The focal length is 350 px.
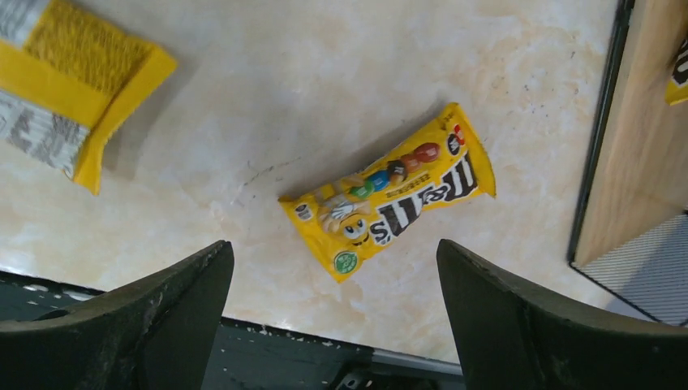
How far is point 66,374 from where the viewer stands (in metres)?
0.058

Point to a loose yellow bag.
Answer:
(389, 191)

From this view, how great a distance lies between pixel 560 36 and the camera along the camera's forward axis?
0.221 m

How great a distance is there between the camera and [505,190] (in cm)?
26.6

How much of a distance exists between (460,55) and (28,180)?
217 millimetres

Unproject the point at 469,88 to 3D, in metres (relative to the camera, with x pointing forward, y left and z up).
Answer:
(0.211, -0.075, 0.065)

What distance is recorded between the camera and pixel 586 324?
64 millimetres

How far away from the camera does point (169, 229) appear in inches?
6.92

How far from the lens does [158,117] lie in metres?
0.152

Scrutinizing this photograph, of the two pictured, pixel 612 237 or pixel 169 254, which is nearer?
pixel 169 254

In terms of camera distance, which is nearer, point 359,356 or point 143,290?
point 143,290

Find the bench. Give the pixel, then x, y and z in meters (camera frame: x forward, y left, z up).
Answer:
(341, 73), at (0.176, 0.002, 0.062)

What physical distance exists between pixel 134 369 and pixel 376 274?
0.616 ft

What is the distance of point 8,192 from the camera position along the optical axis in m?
0.142

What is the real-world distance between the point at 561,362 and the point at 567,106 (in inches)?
9.54

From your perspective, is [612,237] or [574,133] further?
[612,237]

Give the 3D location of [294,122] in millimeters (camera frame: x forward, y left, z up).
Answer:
(177, 25, 38)

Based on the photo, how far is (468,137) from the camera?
19.9 cm

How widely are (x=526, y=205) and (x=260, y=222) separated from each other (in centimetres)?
21.5
